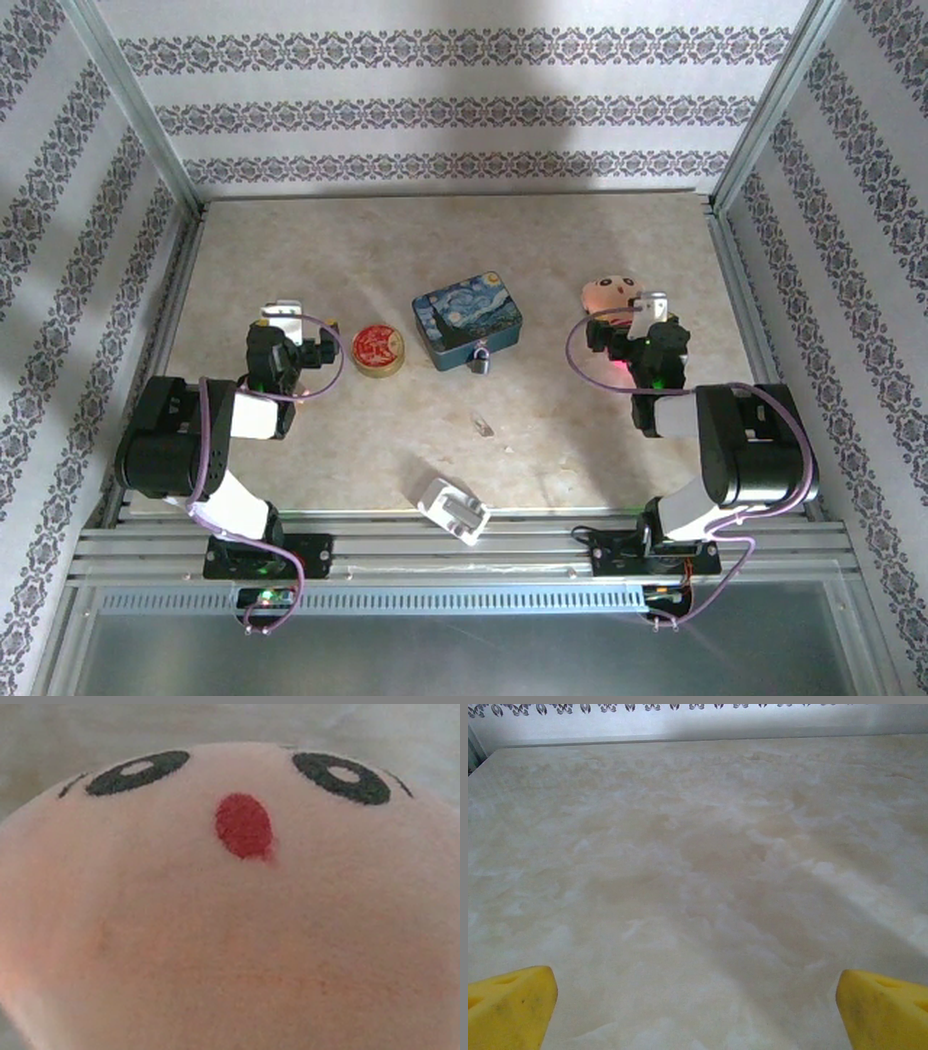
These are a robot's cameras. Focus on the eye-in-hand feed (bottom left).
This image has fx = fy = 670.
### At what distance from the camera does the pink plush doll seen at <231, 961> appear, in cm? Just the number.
11.2

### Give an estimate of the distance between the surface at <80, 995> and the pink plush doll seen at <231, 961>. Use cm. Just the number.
2.8

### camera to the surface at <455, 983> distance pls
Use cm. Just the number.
12.2

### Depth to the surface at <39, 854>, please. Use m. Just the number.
0.131

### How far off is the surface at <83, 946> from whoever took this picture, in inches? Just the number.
4.6

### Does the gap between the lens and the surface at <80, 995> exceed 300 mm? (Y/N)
N

